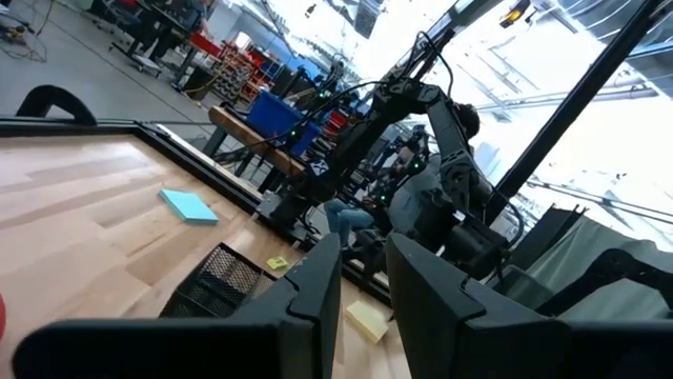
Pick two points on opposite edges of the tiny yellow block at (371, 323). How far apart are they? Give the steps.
True span ~ 8.2 cm
Endpoints: (352, 304), (383, 335)
Apparent span = sqrt((383 - 352)**2 + (335 - 304)**2) = 44 px
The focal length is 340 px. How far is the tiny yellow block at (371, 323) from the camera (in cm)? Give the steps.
Depth = focal length * true span / apparent span = 340 * 8.2 / 44 = 63.4 cm
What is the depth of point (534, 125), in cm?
433.9
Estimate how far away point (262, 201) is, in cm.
81.9
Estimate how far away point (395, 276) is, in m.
0.094
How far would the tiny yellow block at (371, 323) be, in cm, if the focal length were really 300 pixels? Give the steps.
Depth = focal length * true span / apparent span = 300 * 8.2 / 44 = 55.9 cm
